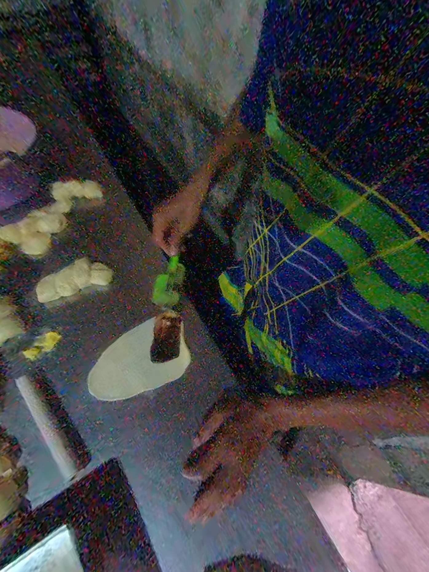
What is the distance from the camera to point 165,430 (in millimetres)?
362

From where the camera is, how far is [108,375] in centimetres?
40.5

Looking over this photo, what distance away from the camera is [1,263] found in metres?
0.49

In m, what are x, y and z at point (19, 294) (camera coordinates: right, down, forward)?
(-0.369, 0.017, 0.456)

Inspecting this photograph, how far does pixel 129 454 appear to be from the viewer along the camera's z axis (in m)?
0.34

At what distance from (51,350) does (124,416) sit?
0.574 feet

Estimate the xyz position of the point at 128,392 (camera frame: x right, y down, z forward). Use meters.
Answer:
(-0.140, 0.173, 0.391)

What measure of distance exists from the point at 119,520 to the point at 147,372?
18.3 centimetres

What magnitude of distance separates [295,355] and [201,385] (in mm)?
159

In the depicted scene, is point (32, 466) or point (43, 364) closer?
point (32, 466)

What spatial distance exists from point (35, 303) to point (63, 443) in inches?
9.78

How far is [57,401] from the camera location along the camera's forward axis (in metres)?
0.37

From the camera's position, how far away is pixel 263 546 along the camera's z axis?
284 mm

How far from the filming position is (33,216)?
1.743ft

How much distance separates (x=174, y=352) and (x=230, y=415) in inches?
5.51

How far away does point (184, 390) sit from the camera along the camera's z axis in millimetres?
395

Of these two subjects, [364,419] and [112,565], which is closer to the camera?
[364,419]

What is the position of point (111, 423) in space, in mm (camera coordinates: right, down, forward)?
(-157, 208, 364)

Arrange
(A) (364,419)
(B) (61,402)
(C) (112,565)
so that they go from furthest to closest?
(B) (61,402), (C) (112,565), (A) (364,419)

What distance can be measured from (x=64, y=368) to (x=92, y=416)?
95 mm

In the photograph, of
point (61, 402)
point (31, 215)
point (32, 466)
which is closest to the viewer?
point (32, 466)

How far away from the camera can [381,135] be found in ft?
0.90

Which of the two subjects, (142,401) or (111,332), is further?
(111,332)
